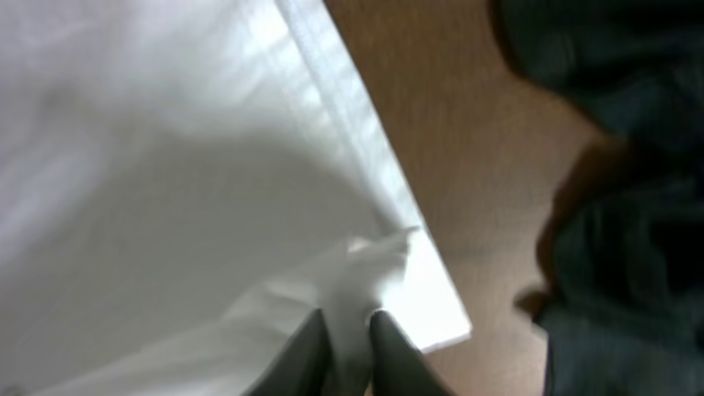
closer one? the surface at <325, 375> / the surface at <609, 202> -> the surface at <325, 375>
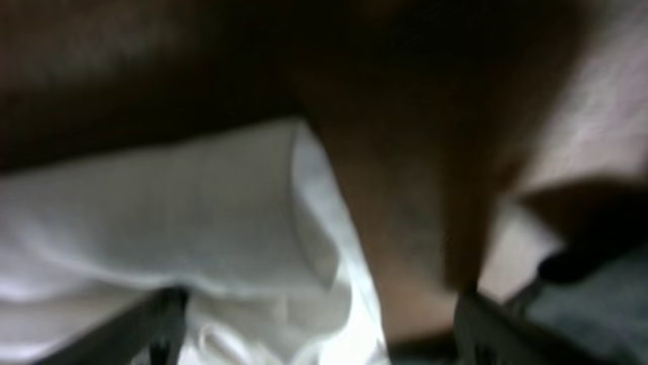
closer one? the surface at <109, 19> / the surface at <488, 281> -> the surface at <109, 19>
